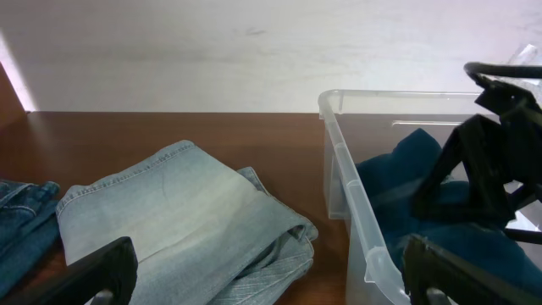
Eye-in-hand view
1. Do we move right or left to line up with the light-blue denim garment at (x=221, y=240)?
Left.
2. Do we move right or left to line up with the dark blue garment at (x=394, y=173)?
Right.
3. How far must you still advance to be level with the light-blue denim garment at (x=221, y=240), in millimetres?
Approximately 130 millimetres.
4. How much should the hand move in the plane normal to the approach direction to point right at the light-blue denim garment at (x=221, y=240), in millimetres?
Left by 48 millimetres and down by 120 millimetres.
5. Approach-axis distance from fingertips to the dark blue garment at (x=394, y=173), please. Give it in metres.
Approximately 0.185 metres.
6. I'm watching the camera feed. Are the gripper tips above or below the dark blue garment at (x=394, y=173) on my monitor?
Below.
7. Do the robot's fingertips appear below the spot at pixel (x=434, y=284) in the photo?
No.
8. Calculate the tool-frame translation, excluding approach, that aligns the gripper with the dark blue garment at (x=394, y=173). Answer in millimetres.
Right by 131 millimetres and down by 77 millimetres.
